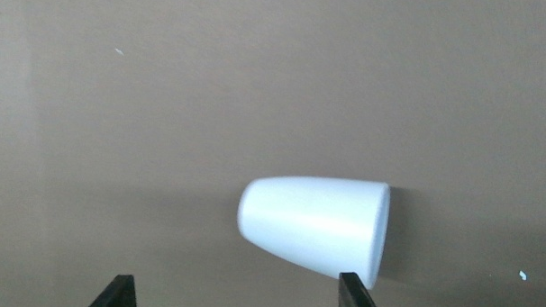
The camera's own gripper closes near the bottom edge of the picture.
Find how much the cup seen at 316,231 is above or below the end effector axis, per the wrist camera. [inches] Up: 0.3 inches.
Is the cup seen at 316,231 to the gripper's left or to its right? Right.
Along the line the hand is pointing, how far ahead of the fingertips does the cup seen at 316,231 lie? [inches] 3.1 inches.
